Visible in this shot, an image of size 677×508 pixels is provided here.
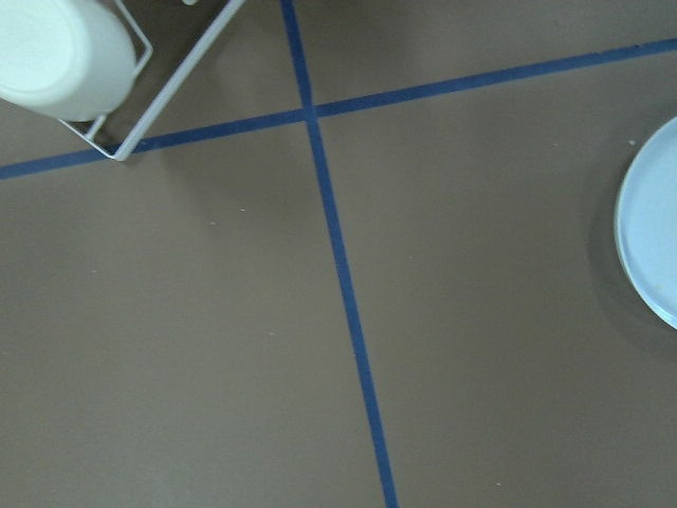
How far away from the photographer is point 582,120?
0.382 meters

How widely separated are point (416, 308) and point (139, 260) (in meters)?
0.224

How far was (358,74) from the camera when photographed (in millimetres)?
387

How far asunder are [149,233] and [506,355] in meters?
0.298

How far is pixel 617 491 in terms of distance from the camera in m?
0.384

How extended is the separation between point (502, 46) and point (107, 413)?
0.428 metres

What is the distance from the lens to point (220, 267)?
0.393 meters

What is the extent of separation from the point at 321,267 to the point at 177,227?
0.392 feet

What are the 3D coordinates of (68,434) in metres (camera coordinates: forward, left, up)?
(0.399, 0.220, -0.144)

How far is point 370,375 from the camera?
0.390 metres

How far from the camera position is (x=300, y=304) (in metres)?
0.391

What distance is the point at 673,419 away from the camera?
1.254 ft

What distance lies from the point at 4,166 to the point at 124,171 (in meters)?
0.099

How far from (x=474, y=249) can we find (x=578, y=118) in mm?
129

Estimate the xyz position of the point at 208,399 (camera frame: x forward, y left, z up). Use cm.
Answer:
(39.4, 10.4, -11.4)

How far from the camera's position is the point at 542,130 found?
15.07 inches

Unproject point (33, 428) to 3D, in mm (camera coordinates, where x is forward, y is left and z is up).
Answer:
(400, 250, -140)

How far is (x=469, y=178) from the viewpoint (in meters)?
0.385
